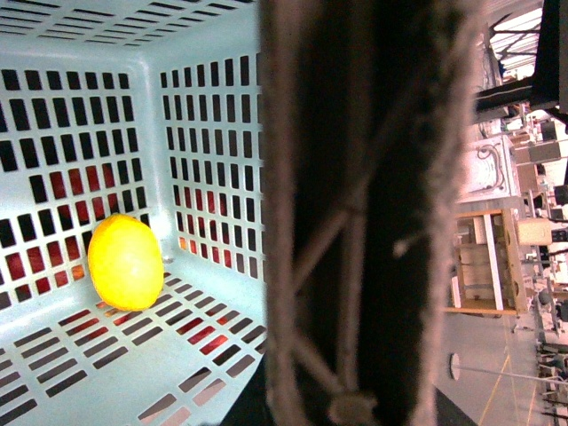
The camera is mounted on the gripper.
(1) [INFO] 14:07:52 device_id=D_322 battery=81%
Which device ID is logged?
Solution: The logged device ID is D_322.
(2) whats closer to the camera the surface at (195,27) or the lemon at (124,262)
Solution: the surface at (195,27)
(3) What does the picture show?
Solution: A wide-angle view past a dark gripper part shows a yellow fruit in a pale slotted container, with a cluttered room to the right.
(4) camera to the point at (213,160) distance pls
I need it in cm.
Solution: about 29.1 cm
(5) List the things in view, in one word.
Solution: Lemon, basket, gripper
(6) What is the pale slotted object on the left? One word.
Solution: Basket
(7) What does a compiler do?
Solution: Translates source code into machine code
